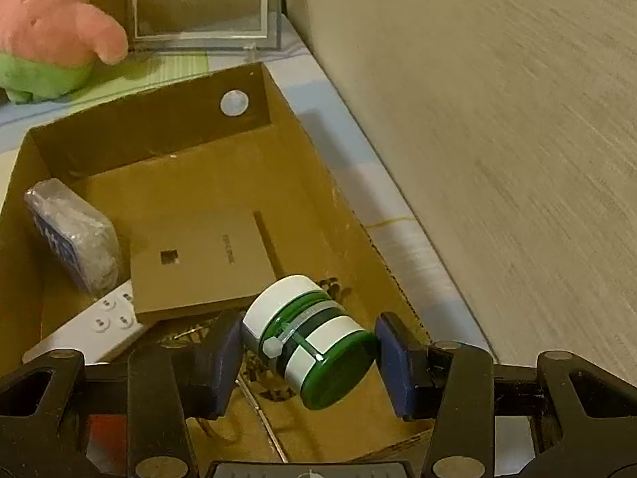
Q1. If this image were displayed mirrored, would the blue tissue pack show up on the left or right half?
A1. right

Q2. Suppose the pink star plush and the blue tissue pack traded spots. Would the pink star plush then be nearer the camera than the blue tissue pack?
A2. yes

Q3. If a portrait-mode effect kept the foreground crisp and blurred the background, which of the white remote or the pink star plush would end up sharper?
A3. the white remote

